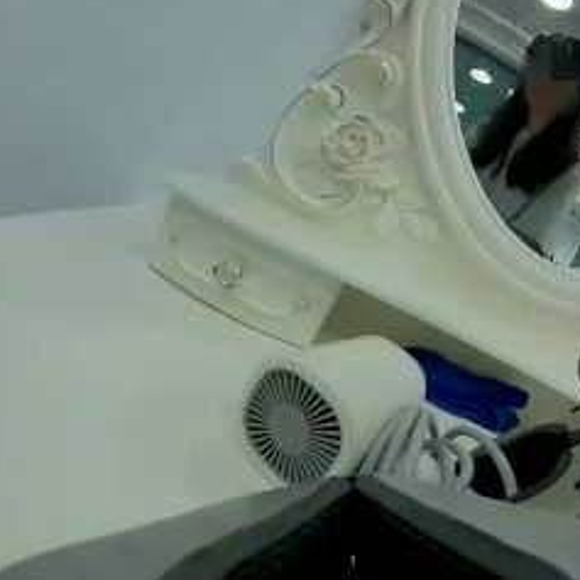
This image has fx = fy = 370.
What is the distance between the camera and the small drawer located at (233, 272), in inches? 11.9
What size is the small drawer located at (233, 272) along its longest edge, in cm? 16.7
